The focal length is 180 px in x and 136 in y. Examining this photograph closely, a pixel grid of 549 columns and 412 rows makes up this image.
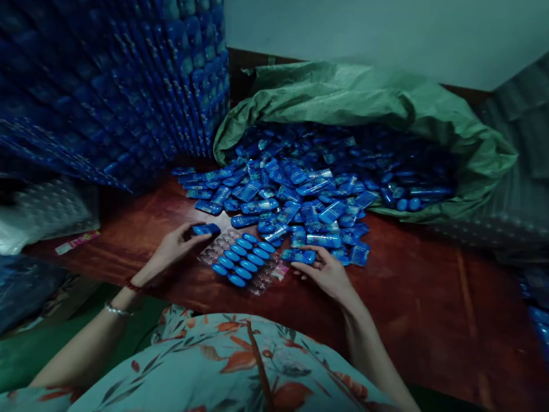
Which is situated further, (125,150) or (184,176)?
(184,176)

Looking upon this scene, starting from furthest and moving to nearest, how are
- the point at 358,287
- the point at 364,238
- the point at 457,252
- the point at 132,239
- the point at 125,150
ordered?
the point at 457,252 > the point at 364,238 > the point at 358,287 > the point at 132,239 > the point at 125,150

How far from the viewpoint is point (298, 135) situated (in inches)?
21.21

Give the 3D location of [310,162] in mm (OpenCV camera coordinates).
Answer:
(89, -151, 500)

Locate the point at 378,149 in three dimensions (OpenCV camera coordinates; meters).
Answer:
(0.261, -0.196, 0.527)

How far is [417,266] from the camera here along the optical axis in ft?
1.61

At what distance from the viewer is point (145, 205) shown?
0.42 meters

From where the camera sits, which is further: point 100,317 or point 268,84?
point 268,84

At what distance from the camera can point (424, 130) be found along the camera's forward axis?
0.37m

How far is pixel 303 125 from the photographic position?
1.765ft

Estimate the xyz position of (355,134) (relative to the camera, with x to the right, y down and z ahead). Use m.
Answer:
(0.224, -0.274, 0.571)

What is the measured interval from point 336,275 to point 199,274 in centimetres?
26.9

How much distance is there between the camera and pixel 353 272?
44.9 cm

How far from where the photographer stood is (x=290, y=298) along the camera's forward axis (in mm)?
384

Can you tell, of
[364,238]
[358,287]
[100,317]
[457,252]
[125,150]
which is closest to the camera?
[100,317]

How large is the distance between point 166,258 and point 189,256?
0.379ft

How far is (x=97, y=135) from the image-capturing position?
25.8cm

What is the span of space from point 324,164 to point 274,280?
40.4cm

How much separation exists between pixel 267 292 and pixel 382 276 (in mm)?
264

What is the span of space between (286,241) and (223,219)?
169 mm

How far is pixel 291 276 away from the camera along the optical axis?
0.41 m

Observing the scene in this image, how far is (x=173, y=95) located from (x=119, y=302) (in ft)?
1.60

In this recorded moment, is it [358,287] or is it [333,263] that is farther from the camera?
[358,287]
